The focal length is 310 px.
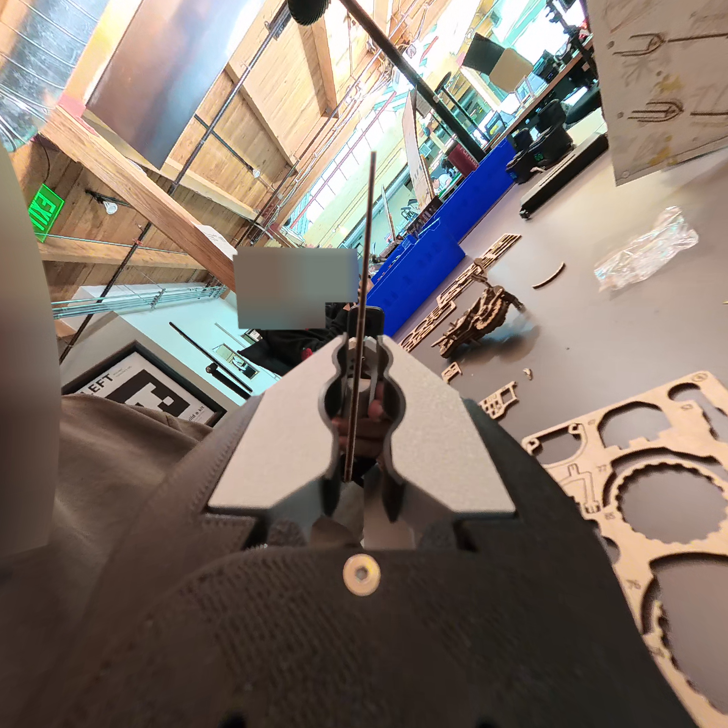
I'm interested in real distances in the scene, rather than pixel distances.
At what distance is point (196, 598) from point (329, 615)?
0.068 feet

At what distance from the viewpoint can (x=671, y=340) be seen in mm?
162

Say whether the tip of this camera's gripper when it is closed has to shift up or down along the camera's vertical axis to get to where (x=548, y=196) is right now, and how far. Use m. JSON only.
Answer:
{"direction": "up", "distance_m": 0.260}

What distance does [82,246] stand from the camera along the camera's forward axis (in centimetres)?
325.8

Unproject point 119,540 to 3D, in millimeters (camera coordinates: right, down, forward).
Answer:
(-198, 143, 247)

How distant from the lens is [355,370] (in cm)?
16.9

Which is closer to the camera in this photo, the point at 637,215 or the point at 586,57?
the point at 637,215

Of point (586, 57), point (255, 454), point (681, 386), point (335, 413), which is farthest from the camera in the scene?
point (586, 57)

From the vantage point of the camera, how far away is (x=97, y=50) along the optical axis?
178.1cm

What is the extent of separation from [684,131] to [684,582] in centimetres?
32.0

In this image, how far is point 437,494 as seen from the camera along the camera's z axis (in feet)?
0.218

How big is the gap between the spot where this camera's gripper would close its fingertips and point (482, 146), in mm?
5259

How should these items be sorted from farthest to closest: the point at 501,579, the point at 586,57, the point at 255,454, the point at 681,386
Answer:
the point at 586,57, the point at 681,386, the point at 255,454, the point at 501,579

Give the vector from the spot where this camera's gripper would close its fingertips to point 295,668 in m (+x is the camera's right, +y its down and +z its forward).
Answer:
(-0.009, 0.055, -0.112)

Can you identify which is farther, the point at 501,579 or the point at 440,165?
the point at 440,165

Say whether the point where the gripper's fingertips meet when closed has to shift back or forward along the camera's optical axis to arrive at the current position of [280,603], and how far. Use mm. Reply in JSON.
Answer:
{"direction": "back", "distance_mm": 106}

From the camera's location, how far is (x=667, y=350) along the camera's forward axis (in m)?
0.160

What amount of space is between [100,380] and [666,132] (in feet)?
3.423

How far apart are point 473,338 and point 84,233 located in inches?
179.91

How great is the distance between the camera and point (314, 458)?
7.4 cm

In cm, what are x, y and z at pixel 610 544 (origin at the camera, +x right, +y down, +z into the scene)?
(9.9, 7.3, 12.3)

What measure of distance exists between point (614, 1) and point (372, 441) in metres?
0.399

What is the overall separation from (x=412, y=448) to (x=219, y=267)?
2.246 metres

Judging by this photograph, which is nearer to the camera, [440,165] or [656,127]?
[656,127]

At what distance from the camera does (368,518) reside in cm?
27.4

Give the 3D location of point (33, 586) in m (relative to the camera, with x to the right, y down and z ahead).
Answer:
(-0.216, 0.145, 0.199)

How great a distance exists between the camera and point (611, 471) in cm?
13.9
